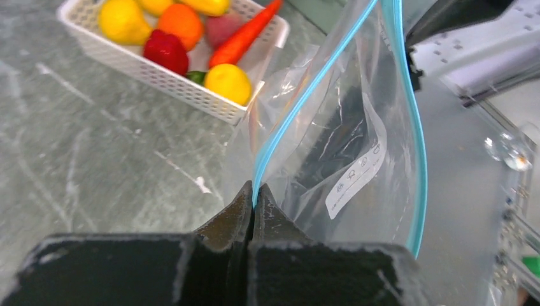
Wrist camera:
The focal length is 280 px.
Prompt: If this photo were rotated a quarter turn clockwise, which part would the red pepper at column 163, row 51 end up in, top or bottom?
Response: Top.

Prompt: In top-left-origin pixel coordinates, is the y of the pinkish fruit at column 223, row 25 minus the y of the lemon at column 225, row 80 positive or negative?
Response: Negative.

